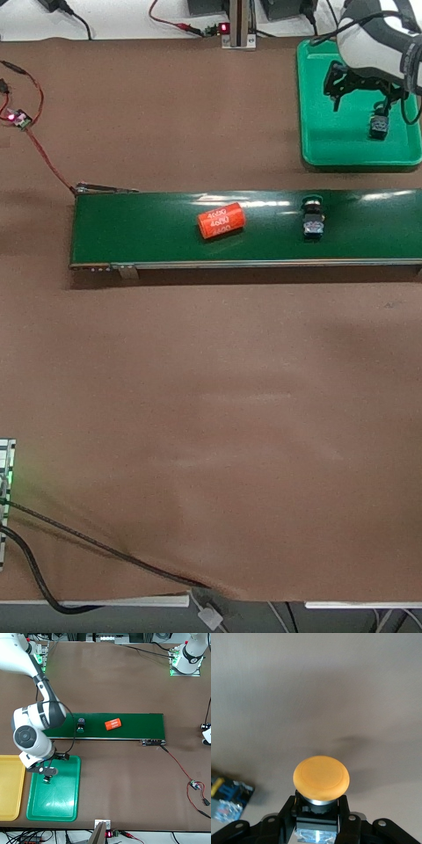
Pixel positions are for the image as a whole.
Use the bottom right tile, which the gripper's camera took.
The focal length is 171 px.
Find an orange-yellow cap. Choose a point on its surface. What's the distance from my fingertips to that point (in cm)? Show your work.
Where the fingertips would meet: pixel (317, 804), depth ≈ 16.4 cm
Orange-yellow cap: pixel (321, 779), depth ≈ 11.8 cm
Ahead = object depth - fingertip depth = 11.8 - 16.4 = -4.6 cm
Right of the fingertips ≈ 0.5 cm
Down from the fingertips ≈ -3.5 cm
Total distance = sqrt(ahead^2 + right^2 + down^2) = sqrt((-4.6)^2 + 0.5^2 + (-3.5)^2) = 5.8 cm
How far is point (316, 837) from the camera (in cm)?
14.2
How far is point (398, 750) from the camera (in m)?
0.159
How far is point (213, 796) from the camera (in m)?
0.173
